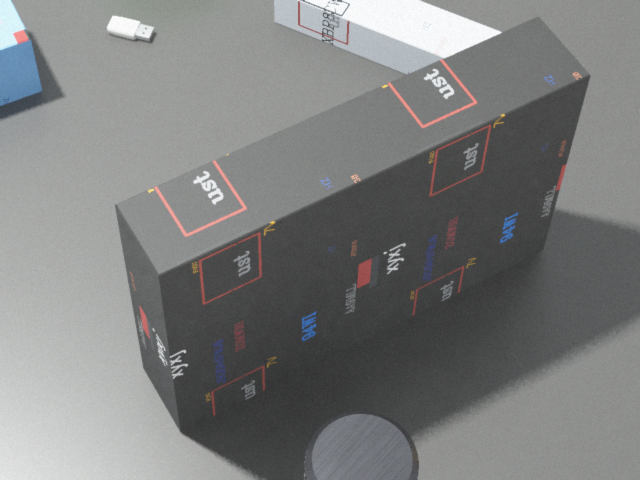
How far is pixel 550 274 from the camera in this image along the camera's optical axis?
3.434 feet

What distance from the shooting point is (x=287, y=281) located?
2.916ft

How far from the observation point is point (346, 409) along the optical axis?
0.984 meters

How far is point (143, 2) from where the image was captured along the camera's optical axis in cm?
118.5

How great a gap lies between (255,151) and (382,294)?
16.9cm

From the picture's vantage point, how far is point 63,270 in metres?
1.041

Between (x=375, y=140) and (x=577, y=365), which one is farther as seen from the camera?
(x=577, y=365)

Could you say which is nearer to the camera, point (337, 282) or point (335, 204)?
point (335, 204)

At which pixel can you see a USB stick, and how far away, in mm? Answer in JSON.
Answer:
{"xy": [129, 29], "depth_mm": 1157}

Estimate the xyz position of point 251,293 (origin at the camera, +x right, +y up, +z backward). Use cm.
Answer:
(-4.2, -3.2, -87.6)

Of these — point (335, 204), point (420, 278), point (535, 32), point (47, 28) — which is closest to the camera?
point (335, 204)

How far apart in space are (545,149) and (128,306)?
0.314 meters

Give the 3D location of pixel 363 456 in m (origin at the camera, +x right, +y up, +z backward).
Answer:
(0.025, -0.125, -0.831)

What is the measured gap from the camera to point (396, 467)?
0.828 m

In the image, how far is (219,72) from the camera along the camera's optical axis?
1146 millimetres

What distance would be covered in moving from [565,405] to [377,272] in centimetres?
16.6

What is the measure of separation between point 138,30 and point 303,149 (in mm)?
352

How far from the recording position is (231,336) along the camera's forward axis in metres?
0.905
